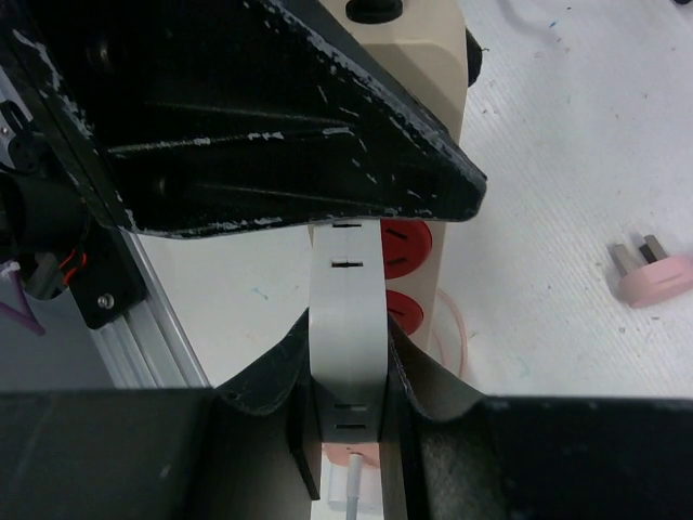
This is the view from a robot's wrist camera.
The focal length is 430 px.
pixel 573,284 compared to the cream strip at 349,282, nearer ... The cream strip at 349,282
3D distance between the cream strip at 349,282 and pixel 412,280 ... 0.060 metres
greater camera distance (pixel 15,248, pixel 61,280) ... Pixel 61,280
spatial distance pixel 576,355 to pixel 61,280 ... 0.429 metres
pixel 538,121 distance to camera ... 0.264 metres
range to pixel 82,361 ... 0.396 metres
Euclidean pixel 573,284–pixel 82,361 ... 0.420 metres
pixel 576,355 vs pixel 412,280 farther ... Pixel 576,355
